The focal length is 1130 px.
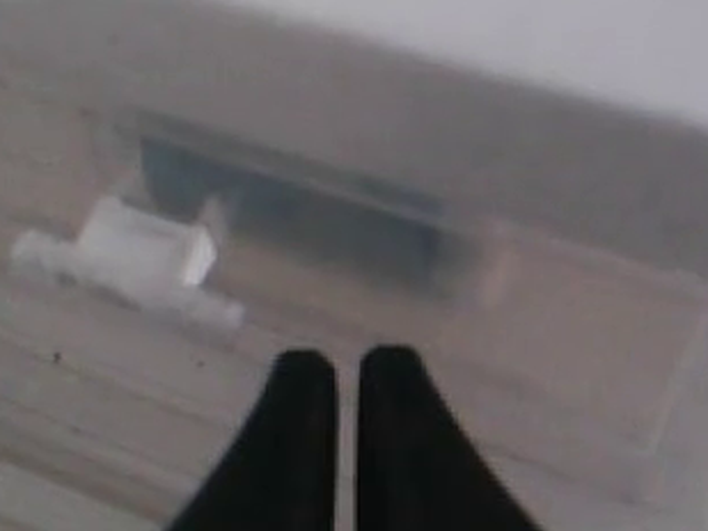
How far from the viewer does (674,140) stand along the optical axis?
0.239ft

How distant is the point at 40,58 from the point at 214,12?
22mm

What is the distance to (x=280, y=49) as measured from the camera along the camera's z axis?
0.267ft

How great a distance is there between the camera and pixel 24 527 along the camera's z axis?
30.4 centimetres

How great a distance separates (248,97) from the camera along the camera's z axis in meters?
0.09

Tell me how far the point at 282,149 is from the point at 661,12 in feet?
0.11

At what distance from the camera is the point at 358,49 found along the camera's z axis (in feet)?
0.26

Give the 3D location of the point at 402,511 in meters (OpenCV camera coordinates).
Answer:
(0.004, 0.018, 0.087)

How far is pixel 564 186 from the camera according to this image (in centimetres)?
8.1

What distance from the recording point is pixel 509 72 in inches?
2.92

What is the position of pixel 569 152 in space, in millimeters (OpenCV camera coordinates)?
(15, -8, 78)

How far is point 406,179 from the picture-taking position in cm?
8.8

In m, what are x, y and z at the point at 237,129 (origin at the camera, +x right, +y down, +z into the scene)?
(-0.010, -0.011, 0.092)

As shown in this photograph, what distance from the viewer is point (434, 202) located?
0.09 m
